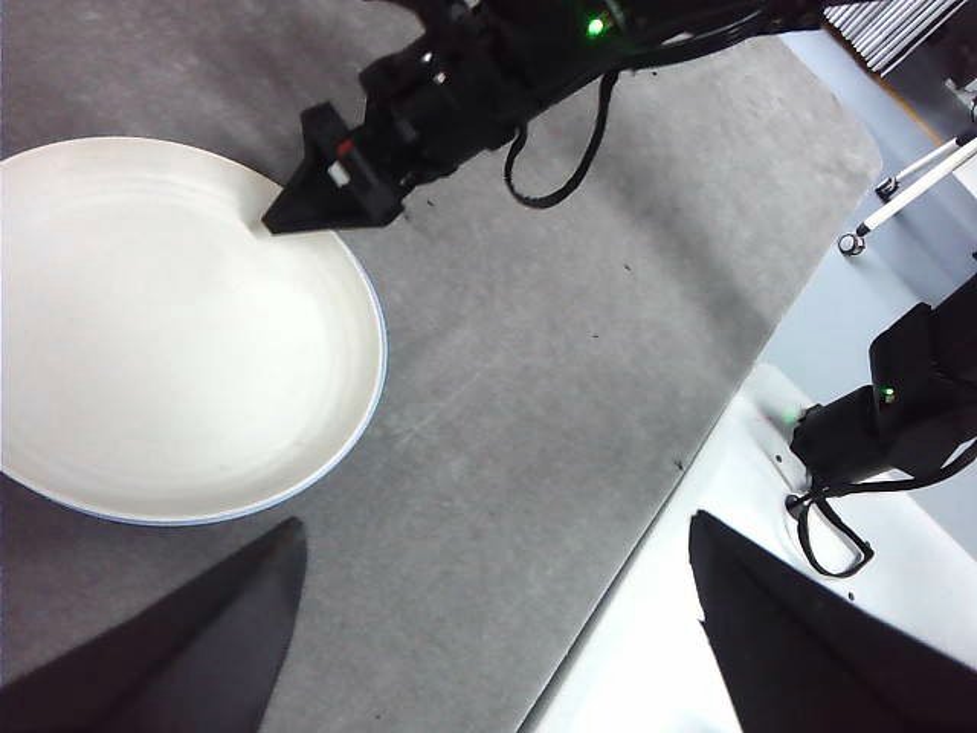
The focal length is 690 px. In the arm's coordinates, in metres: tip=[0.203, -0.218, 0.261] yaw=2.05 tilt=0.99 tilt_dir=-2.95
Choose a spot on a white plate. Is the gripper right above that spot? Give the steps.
White plate: pixel (194, 358)
Going straight down, the gripper lands at: (290, 706)
Gap right in the image ≈ -0.073 m
Gap up in the image ≈ 0.147 m
Image right, in the arm's axes = (cos(yaw), sin(yaw)) = (cos(2.05), sin(2.05)) = (-0.461, 0.887)
Image up, in the arm's axes = (-sin(yaw), cos(yaw)) = (-0.887, -0.461)
Move = gap right · image right + gap up · image up = -0.073 · (-0.461, 0.887) + 0.147 · (-0.887, -0.461) = (-0.097, -0.133) m
New position = tip + move = (0.203, -0.218) + (-0.097, -0.133) = (0.106, -0.351) m
Length of the move = √((-0.097)² + (-0.133)²) = 0.165 m
Lined up (within 0.02 m)? 0.165 ≥ 0.02, so no
